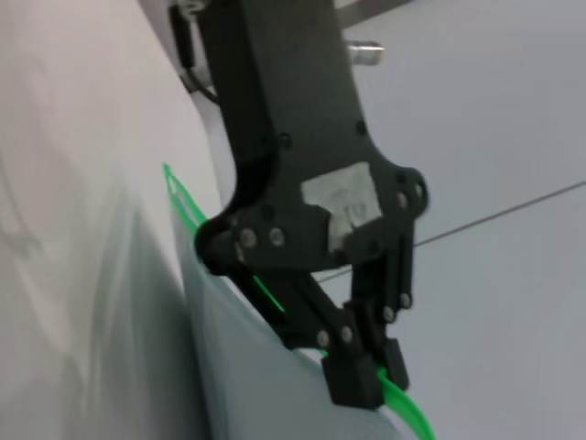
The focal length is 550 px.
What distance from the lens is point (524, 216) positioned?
1.590 ft

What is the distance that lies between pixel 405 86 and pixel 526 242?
8.17 inches

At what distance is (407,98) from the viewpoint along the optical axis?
0.572m

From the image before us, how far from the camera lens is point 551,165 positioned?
1.631 ft

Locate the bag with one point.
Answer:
(247, 366)

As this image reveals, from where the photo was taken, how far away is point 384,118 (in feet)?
1.860

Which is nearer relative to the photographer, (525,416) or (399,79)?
(525,416)

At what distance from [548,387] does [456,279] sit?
107mm

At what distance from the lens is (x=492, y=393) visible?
1.429ft

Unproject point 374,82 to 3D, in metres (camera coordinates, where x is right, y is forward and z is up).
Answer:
(0.080, 0.590, 0.148)

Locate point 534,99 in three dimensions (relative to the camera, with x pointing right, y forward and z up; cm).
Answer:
(22.3, 53.2, 11.6)

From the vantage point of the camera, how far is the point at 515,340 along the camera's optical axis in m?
0.445

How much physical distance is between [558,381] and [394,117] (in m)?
0.284

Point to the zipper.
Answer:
(188,203)

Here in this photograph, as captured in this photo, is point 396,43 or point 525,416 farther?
point 396,43

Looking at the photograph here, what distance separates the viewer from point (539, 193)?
49.0 cm

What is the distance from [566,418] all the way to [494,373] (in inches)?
2.26

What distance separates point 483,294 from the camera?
0.466 meters
